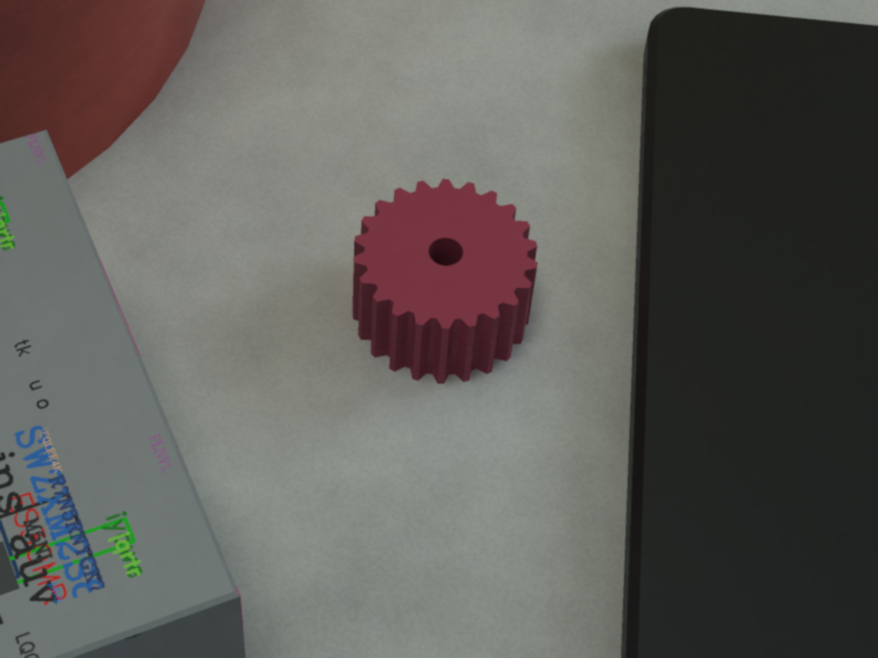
true distance the gear at (443, 281) to the point at (690, 56): 3.6 inches
the point at (685, 270) z distance from camera: 16.0 inches
distance camera to the gear at (443, 281): 15.4 inches
the point at (863, 538) depth: 14.7 inches
additional distance the point at (134, 323) beyond the point at (40, 295): 2.9 inches
sensor-to-point at (756, 165) distance: 16.6 inches
depth of the point at (690, 56): 17.3 inches
the point at (791, 222) z-depth: 16.3 inches
